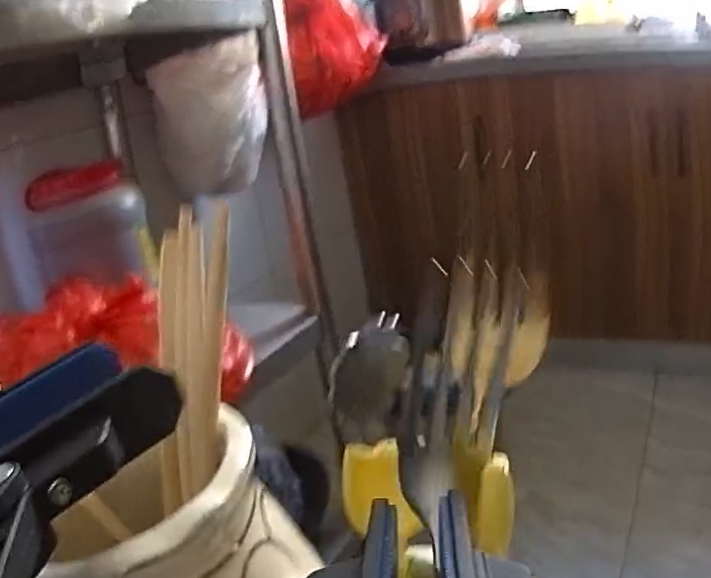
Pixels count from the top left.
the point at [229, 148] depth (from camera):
96.9 cm
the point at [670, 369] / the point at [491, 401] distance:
142.4 cm
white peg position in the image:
Not in frame
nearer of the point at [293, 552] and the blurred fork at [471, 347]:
The blurred fork at [471, 347]
